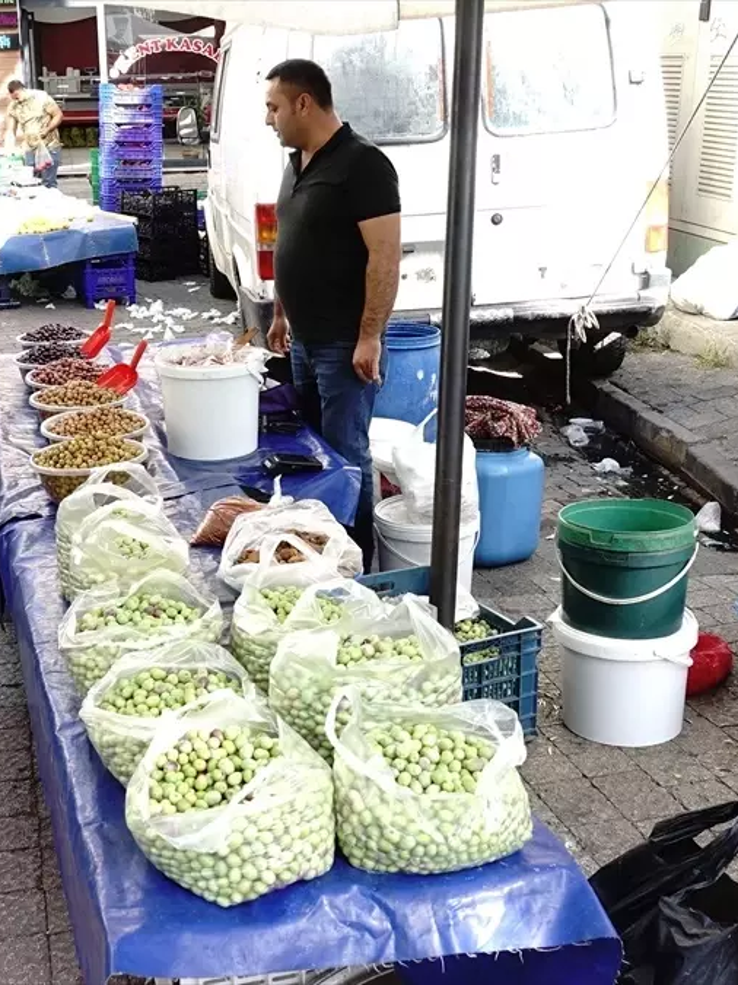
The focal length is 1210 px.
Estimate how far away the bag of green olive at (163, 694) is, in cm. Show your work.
Edge pixels: (91, 743), (227, 650)
Actual size ≈ 33.9 cm
Size in the image = sqrt((227 - 91)^2 + (743 - 650)^2) = 165 px
Distance from the camera = focal length * actual size / size in the image = 1210 * 33.9 / 165 = 248.6 cm
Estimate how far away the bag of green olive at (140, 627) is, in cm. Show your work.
Edge pixels: (65, 663), (217, 600)
Actual size ≈ 38.7 cm
Size in the image = sqrt((217 - 65)^2 + (663 - 600)^2) = 165 px
Distance from the camera = focal length * actual size / size in the image = 1210 * 38.7 / 165 = 283.8 cm
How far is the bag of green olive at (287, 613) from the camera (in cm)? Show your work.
Edge pixels: (251, 681), (371, 590)
Actual size ≈ 35.0 cm
Size in the image = sqrt((371 - 251)^2 + (681 - 590)^2) = 151 px
Distance from the camera = focal length * actual size / size in the image = 1210 * 35.0 / 151 = 280.5 cm
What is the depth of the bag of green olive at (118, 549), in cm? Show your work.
Edge pixels: (61, 574), (188, 546)
Actual size ≈ 34.6 cm
Size in the image = sqrt((188 - 61)^2 + (574 - 546)^2) = 130 px
Distance from the camera = focal length * actual size / size in the image = 1210 * 34.6 / 130 = 322.0 cm
